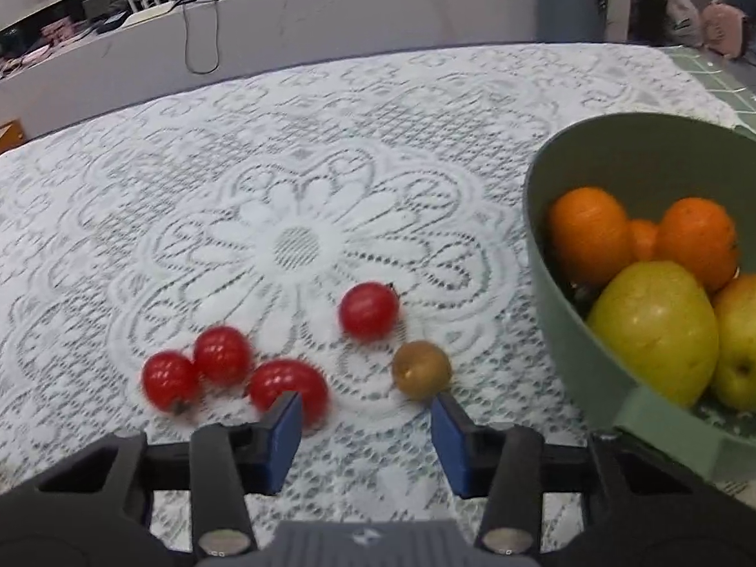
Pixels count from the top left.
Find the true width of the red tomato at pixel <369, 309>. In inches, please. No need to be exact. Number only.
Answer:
1
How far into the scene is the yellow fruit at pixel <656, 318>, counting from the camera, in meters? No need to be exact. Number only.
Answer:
0.16
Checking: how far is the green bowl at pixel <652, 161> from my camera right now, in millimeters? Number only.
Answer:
227
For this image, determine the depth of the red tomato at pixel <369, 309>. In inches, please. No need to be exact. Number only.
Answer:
9
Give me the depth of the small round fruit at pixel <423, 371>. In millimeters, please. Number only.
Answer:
204
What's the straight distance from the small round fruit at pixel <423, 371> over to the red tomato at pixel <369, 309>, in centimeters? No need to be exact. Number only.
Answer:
4
